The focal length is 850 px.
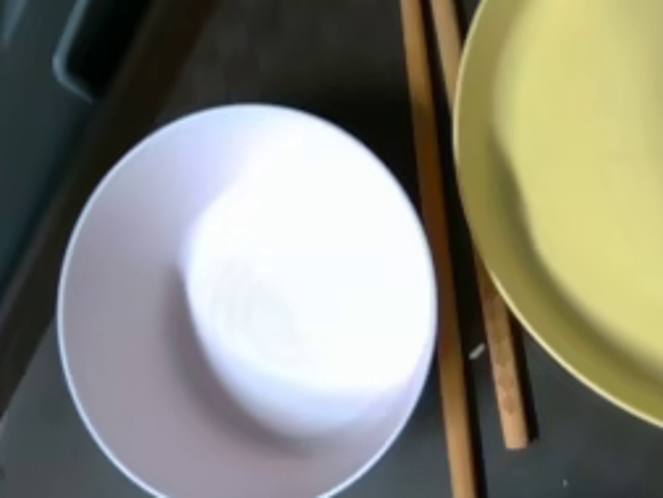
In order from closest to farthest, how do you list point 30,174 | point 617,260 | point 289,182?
point 617,260, point 289,182, point 30,174

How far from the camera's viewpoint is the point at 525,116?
0.266 m

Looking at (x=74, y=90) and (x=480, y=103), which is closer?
(x=480, y=103)

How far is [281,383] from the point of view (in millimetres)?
284

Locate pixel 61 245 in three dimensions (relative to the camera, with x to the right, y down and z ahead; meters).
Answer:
(-0.100, -0.001, 0.317)

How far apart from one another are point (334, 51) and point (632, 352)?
13.9 cm

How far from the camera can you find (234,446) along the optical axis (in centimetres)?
27.6

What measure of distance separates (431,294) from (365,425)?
59 mm

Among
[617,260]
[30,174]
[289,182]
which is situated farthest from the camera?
[30,174]

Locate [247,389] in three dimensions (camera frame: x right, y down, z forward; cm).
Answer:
(-2.8, 4.8, 28.7)

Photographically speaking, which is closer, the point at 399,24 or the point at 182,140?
the point at 182,140

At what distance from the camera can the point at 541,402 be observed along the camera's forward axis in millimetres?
259

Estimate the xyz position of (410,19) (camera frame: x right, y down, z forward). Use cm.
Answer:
(2.6, -7.5, 28.5)

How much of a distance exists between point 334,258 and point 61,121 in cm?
11.1

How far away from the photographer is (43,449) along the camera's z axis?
31.5 centimetres

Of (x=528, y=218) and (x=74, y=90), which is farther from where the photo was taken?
(x=74, y=90)

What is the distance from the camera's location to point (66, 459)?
0.311 m

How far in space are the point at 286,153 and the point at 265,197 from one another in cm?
2.4

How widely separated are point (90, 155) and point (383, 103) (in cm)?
11.2

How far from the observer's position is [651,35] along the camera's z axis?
25.9 cm

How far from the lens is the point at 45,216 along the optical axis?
317 mm

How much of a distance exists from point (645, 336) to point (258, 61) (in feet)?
0.524

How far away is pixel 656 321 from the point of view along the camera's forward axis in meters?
0.249
